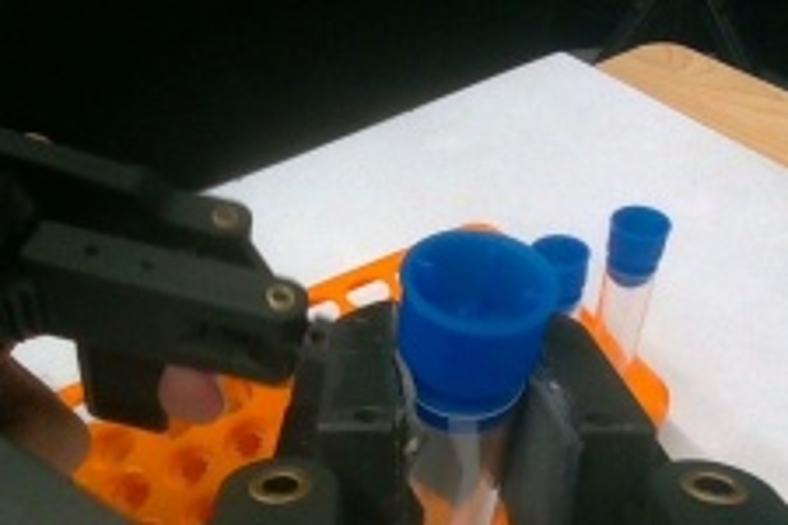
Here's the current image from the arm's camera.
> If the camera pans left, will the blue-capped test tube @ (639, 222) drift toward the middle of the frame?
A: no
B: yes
A
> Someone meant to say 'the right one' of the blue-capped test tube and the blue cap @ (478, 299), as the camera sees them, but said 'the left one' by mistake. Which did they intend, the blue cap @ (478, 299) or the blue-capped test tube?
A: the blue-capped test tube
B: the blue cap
A
